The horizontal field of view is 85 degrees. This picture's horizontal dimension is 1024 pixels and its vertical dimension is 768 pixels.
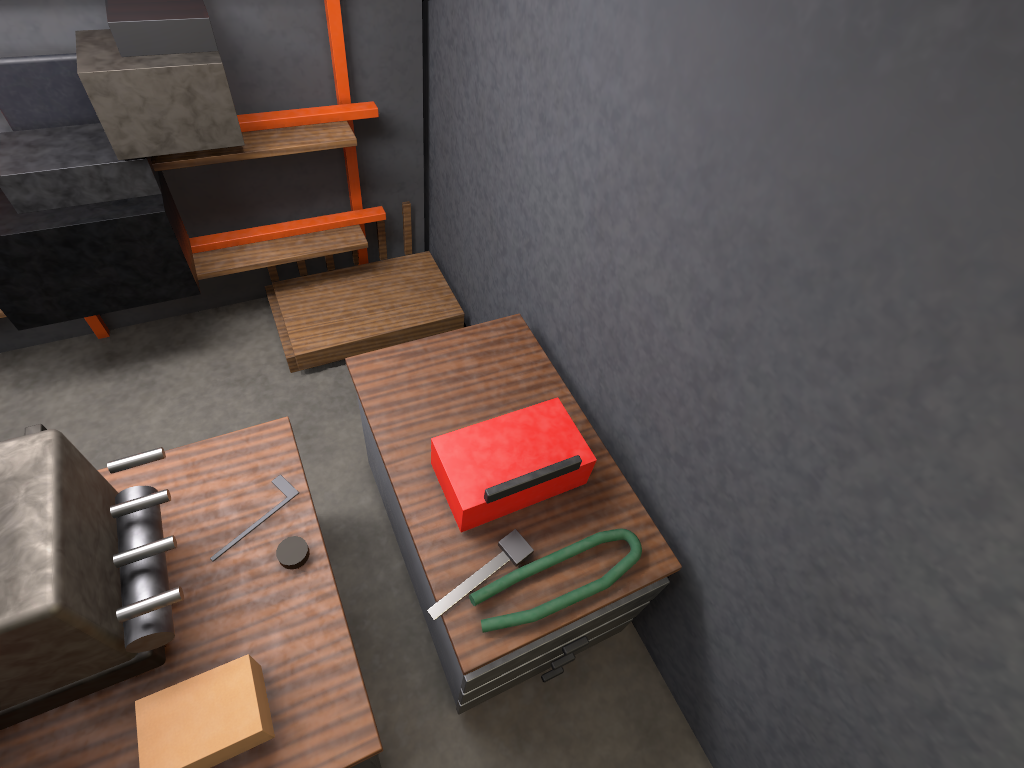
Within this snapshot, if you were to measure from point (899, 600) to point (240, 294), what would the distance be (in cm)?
369.6

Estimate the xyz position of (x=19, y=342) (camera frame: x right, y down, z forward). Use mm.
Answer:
(-2840, -239, 3227)

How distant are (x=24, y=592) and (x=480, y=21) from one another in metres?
2.514

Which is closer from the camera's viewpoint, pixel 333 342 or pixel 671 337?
pixel 671 337

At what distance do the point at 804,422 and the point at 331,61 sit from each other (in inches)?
109.15

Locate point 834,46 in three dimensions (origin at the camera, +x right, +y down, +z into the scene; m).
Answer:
(0.637, -0.667, 1.106)

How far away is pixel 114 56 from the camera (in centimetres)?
217.6

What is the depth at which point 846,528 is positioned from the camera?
4.595 ft

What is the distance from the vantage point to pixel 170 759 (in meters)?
1.390

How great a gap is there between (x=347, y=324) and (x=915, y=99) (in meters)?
2.950

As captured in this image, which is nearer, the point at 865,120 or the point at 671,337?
the point at 865,120

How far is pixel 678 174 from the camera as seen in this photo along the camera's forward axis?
62.58 inches

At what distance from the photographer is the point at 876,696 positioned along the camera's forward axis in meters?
1.462

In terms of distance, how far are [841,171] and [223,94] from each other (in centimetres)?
234.4

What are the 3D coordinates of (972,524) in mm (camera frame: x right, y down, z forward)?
(921, 281, 1119)

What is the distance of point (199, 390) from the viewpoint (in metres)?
3.221

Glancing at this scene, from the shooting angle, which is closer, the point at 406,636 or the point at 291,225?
the point at 406,636

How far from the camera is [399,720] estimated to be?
234.0 cm

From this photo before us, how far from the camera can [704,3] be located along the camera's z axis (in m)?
1.353

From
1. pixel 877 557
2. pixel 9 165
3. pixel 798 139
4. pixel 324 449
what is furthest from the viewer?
pixel 324 449

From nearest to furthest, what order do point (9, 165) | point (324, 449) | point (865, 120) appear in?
point (865, 120)
point (9, 165)
point (324, 449)

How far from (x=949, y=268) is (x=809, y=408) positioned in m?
0.466

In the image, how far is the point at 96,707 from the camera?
156.1cm
